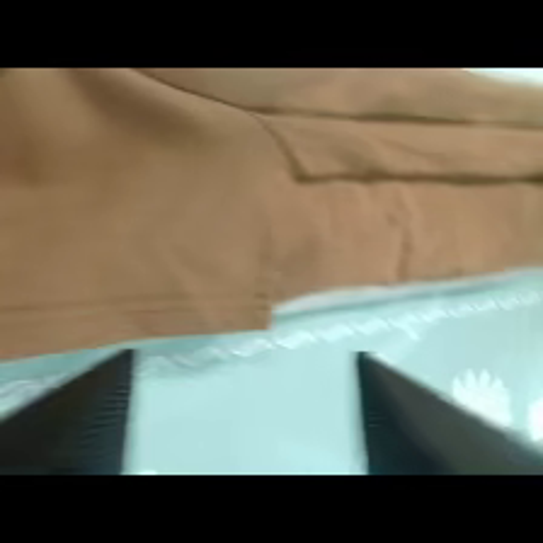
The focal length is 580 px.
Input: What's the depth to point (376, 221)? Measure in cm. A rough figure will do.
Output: 41 centimeters
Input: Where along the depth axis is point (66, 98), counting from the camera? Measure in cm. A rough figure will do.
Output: 28 centimeters
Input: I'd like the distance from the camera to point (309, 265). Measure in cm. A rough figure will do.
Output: 37 centimeters
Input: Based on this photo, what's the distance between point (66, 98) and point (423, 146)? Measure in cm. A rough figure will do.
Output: 26 centimeters
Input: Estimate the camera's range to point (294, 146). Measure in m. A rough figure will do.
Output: 0.36 meters
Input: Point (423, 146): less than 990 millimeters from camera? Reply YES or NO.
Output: YES
